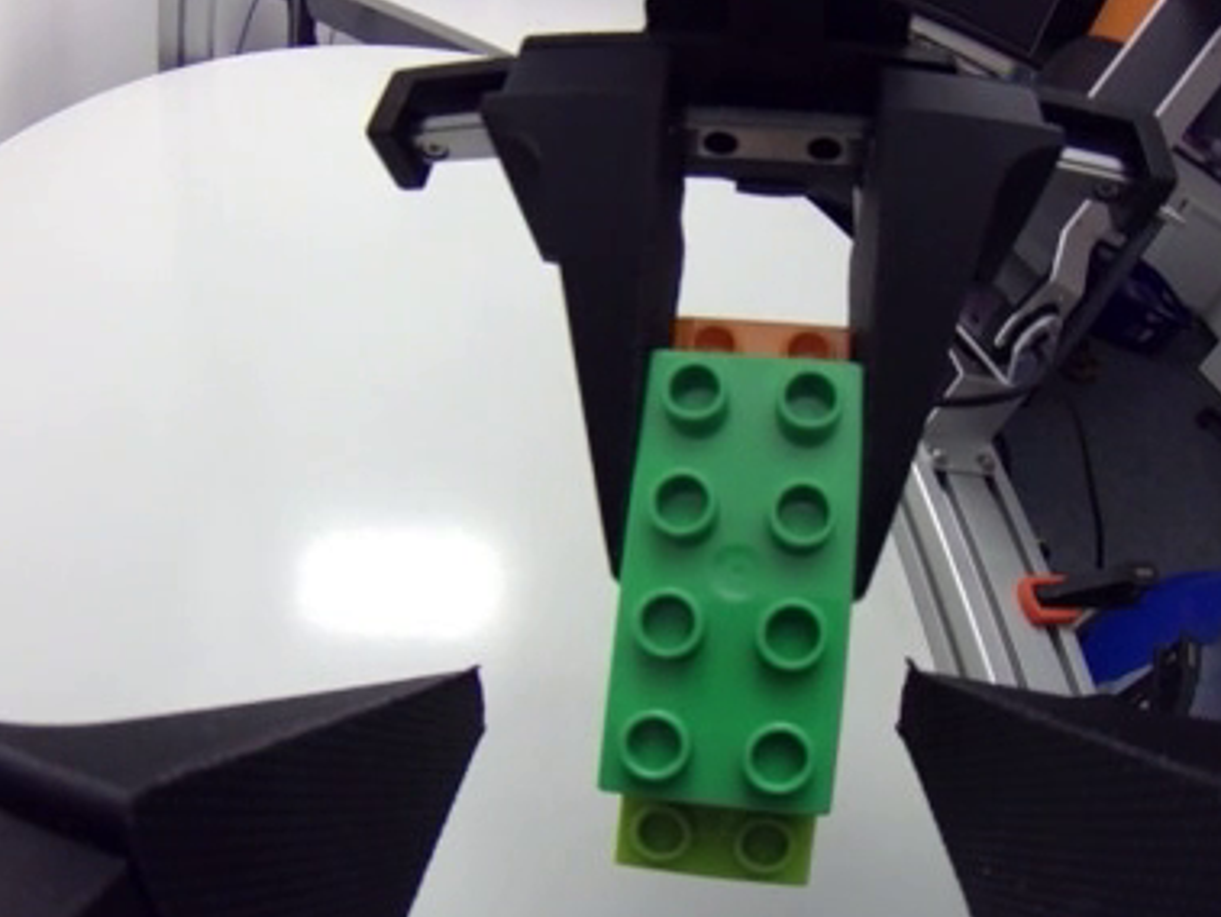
**Question:** What's the green brick at (738,553)'s width? (in metres)
**Answer:** 0.030 m

**Question:** The length of the green brick at (738,553) is what? (in metres)
**Answer:** 0.062 m

**Question:** I want to know how far the green brick at (738,553) is from the camera. (in metres)
**Answer:** 0.097 m

